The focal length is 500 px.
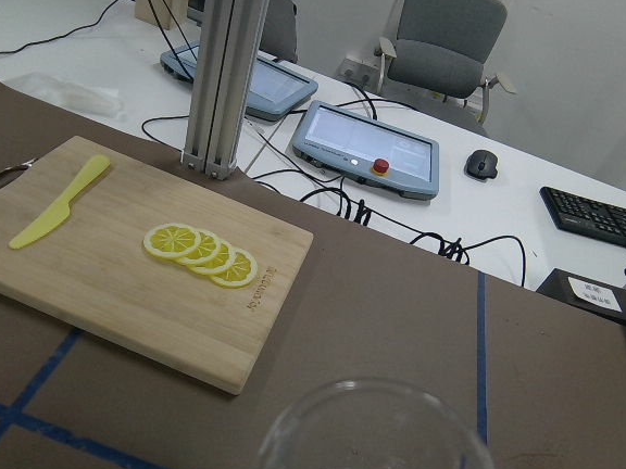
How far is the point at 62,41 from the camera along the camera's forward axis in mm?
1059

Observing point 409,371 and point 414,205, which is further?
point 414,205

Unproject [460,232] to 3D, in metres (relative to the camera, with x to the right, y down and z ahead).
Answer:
(0.275, -0.003, 0.936)

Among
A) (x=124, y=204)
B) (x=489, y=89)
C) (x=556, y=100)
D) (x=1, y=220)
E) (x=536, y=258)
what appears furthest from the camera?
(x=556, y=100)

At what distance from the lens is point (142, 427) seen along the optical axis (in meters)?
0.413

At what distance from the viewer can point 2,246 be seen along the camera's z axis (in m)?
0.484

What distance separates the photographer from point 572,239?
3.387 feet

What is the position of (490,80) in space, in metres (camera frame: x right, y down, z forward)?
(0.776, -0.672, 2.190)

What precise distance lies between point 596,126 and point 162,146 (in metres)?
2.356

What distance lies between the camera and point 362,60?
248.0 cm

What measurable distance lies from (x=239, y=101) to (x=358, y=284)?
0.858 feet

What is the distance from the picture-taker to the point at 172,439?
1.351ft

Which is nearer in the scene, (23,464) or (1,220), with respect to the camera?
(23,464)

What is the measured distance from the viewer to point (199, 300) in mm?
503

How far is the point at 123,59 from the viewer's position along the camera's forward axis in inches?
42.31

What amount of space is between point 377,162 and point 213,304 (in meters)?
0.530

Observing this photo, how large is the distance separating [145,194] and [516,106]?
227.0 cm

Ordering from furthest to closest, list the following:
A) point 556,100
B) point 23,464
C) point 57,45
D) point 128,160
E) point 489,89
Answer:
point 556,100
point 489,89
point 57,45
point 128,160
point 23,464

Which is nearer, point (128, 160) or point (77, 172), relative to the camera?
point (77, 172)

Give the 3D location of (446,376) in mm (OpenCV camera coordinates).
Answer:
(144, 153, 540)

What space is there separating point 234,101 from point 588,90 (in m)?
2.260

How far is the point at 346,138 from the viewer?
102.6 cm

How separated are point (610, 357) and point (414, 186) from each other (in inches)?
17.65
